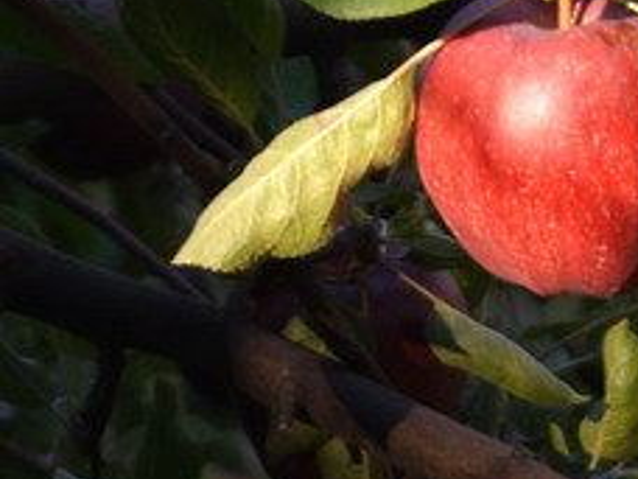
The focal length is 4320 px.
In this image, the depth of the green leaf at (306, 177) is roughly 109 cm.
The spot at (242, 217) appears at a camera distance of 108 cm.
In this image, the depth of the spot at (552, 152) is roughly 107 cm.
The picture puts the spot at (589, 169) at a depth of 107 cm.
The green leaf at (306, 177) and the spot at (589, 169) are 7 cm apart.
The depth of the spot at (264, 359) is 123 cm.
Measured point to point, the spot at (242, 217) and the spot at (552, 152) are 8 cm apart.
